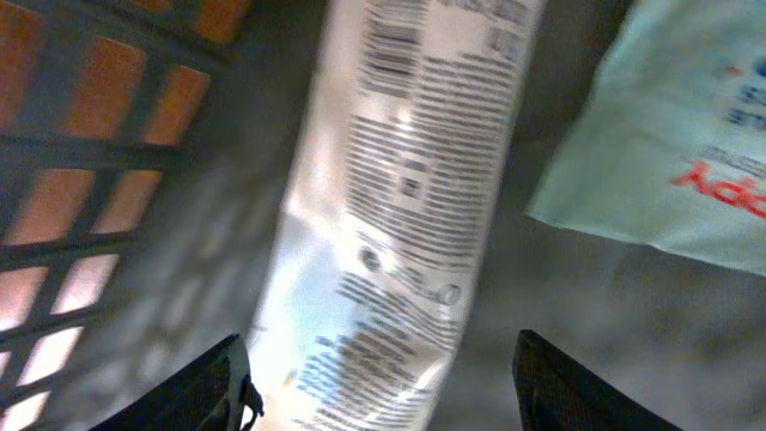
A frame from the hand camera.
**Question:** If the white packet at (389, 202) and the teal packet at (655, 178) swapped places, would the white packet at (389, 202) end up farther left in the picture?
A) no
B) yes
**Answer:** A)

**Question:** If the robot grabbed at the view's centre and missed the teal packet at (655, 178), which way should the next attempt move, left or right?
A) left
B) right
**Answer:** B)

